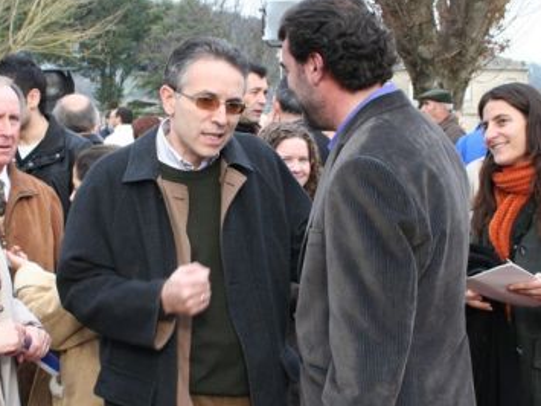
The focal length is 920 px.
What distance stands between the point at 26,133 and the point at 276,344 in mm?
2503

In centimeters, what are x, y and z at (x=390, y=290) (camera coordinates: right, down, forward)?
(29, 21, 227)

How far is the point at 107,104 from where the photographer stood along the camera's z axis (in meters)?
36.2

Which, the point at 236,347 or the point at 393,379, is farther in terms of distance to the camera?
the point at 236,347

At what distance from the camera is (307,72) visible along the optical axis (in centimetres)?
256

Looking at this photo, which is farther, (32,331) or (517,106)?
(517,106)

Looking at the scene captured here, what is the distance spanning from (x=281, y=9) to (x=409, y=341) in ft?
18.4

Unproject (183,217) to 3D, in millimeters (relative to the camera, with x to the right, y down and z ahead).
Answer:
(-279, 47, 2940)

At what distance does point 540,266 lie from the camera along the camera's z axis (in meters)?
3.34

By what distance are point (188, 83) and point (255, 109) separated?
3.19 metres

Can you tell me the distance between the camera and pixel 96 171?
2.97m

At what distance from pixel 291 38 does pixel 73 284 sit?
41.1 inches

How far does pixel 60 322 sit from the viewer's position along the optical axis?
3.02 metres

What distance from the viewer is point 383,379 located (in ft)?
7.44

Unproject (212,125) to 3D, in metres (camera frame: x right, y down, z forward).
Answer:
(-0.18, -0.24, 2.88)

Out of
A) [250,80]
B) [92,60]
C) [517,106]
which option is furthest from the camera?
[92,60]

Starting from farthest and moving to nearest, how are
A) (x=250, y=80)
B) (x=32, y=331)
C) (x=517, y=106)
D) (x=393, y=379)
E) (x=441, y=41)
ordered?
(x=441, y=41)
(x=250, y=80)
(x=517, y=106)
(x=32, y=331)
(x=393, y=379)

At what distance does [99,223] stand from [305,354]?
2.79ft

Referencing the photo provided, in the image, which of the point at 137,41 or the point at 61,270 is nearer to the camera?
the point at 61,270

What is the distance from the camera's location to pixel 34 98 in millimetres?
4887

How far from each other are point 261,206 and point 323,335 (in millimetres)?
666

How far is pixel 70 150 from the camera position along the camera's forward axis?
498 cm

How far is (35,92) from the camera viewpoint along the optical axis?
488 centimetres
